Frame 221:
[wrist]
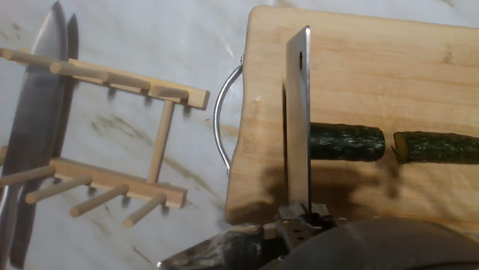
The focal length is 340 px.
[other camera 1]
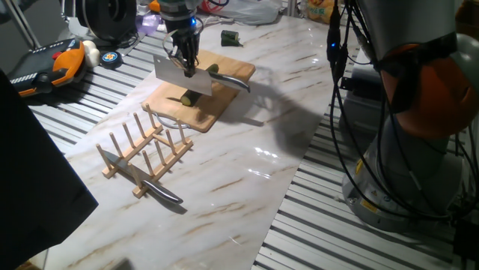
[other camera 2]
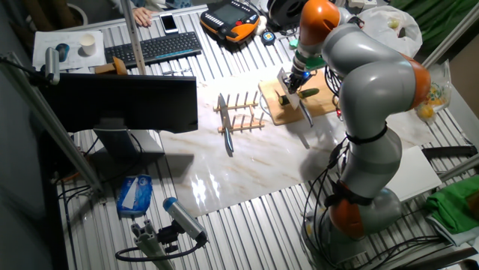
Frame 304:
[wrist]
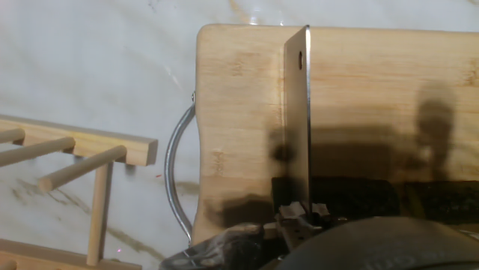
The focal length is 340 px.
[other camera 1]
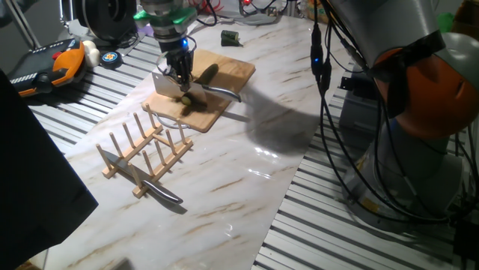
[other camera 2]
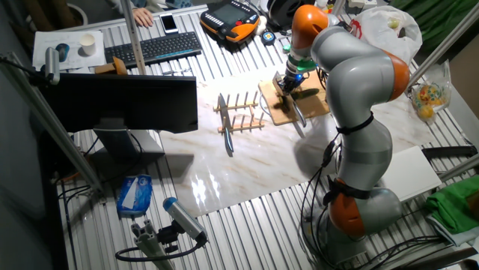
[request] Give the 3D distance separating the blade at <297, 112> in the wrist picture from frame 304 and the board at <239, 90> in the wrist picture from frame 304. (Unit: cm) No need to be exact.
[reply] 8 cm
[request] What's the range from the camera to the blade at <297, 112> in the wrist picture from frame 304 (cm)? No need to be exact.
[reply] 19 cm
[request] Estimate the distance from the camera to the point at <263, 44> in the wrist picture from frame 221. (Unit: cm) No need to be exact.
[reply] 35 cm
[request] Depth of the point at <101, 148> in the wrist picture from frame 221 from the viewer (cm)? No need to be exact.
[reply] 39 cm
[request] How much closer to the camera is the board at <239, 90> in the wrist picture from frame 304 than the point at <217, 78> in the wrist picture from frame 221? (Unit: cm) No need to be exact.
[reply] 12 cm
